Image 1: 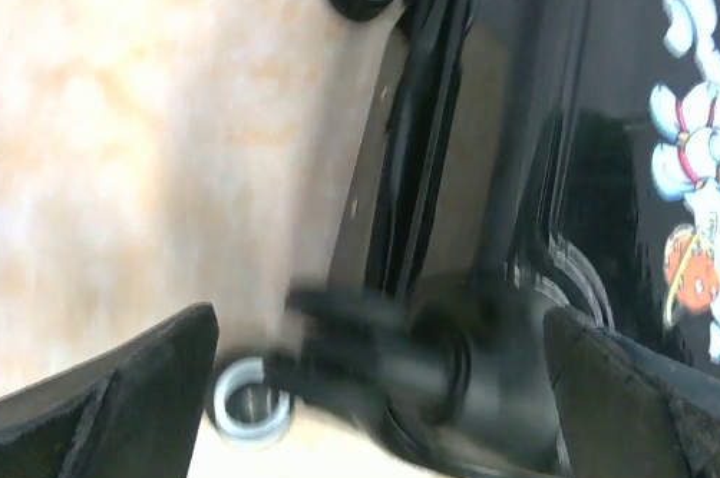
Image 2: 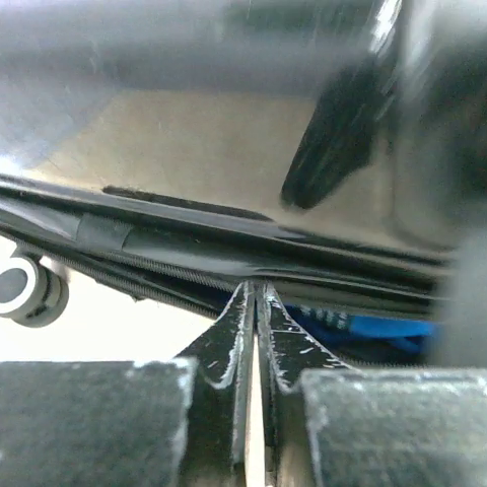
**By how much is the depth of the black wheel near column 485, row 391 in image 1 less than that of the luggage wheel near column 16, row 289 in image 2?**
12.1 cm

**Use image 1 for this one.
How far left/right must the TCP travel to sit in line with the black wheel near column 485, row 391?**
3.8 cm to the right

